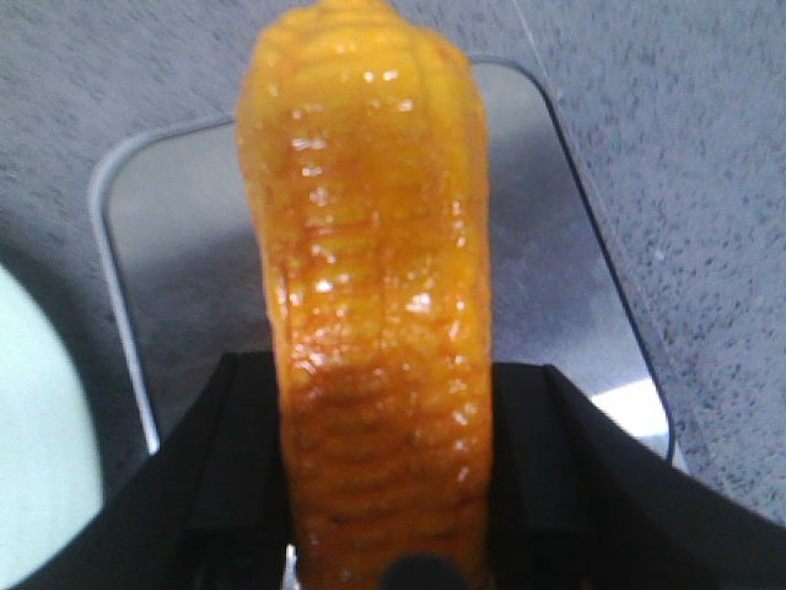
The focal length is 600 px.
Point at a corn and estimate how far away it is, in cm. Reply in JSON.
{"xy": [361, 119], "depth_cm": 8.8}
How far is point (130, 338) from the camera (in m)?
0.161
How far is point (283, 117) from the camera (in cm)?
8.8
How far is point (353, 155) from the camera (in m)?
0.088
